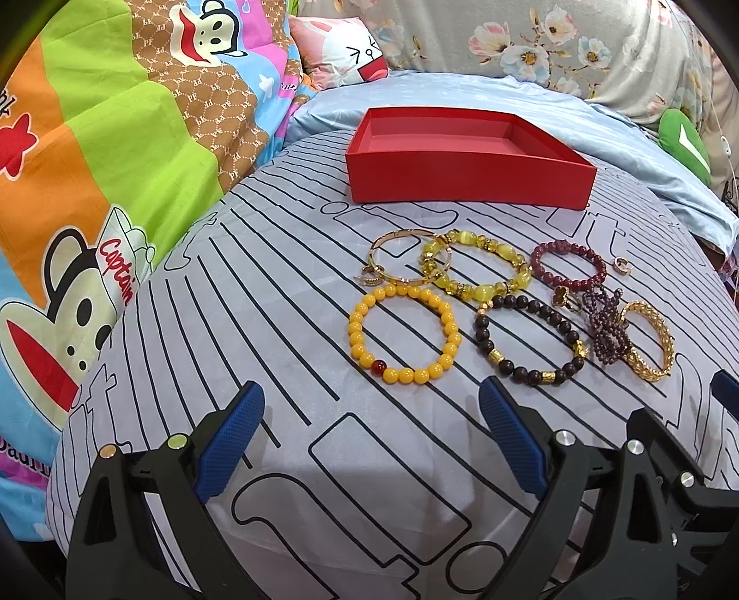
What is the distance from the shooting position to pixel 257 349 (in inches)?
6.11

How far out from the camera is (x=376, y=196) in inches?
9.50

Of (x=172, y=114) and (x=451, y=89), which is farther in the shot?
(x=451, y=89)

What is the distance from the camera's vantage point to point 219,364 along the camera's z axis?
0.490ft

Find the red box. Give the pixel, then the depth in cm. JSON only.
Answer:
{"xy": [466, 179], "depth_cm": 21.9}

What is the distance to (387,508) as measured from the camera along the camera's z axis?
0.094m

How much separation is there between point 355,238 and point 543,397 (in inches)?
6.56

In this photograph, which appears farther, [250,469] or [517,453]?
[250,469]

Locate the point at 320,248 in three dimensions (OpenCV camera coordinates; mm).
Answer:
(-36, -40, 210)

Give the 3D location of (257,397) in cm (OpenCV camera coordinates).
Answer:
(-4.8, 4.2, 11.0)

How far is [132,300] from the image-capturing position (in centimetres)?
19.8

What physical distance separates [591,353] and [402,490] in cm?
13.0

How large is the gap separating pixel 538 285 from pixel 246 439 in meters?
0.189

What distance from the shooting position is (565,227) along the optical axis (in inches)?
8.02

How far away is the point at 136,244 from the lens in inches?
8.69

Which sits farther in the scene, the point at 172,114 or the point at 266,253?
the point at 172,114

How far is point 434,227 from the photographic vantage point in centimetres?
21.4

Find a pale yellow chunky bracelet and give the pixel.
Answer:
[475,267]

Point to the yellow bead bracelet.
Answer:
[404,332]

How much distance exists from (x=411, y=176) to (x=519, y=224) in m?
0.101

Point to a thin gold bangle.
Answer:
[391,263]
